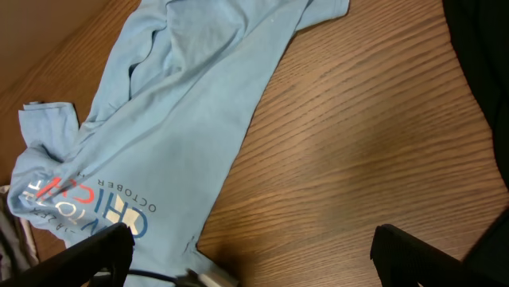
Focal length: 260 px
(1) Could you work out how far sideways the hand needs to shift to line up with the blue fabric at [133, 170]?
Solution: Left 20.4 centimetres
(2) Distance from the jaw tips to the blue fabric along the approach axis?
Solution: Roughly 30.4 centimetres
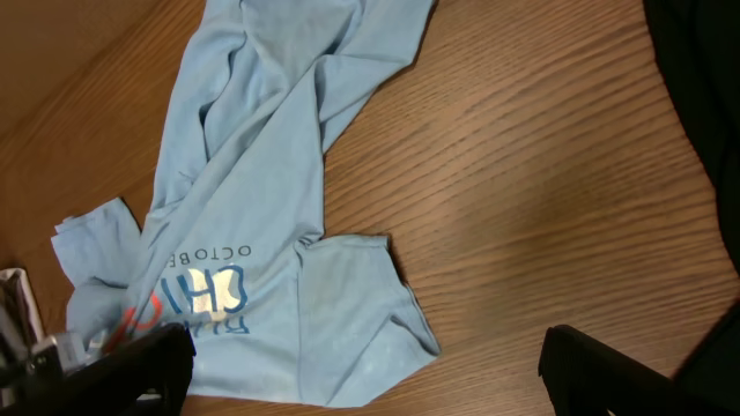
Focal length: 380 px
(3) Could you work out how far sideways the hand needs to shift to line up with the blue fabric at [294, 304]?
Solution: Left 7.9 centimetres
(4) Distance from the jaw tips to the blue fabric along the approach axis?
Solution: Roughly 24.7 centimetres
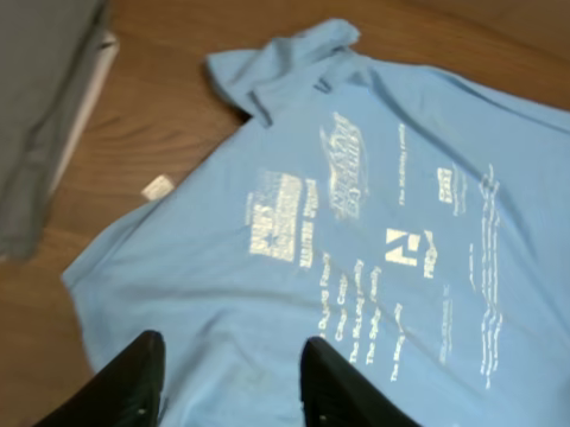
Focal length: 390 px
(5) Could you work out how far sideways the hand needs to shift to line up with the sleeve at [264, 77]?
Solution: Right 3.0 centimetres
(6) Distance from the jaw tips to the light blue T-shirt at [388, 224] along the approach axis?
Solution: Roughly 31.5 centimetres
